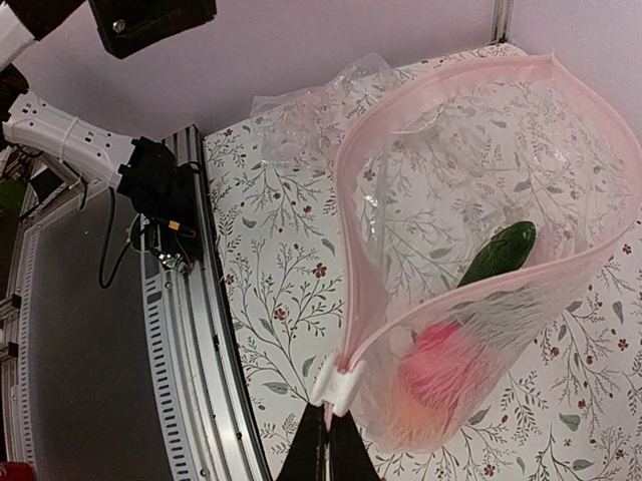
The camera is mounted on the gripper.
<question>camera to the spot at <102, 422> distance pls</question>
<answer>39.5 centimetres.</answer>
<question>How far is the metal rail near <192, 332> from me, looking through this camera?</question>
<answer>43.8 centimetres.</answer>
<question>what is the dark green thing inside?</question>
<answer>the see-through mesh bag</answer>
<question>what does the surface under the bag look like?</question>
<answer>it's a white surface with a pattern of small red flowers and grey-green leaves.</answer>
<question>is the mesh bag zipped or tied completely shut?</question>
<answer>no, it's open</answer>
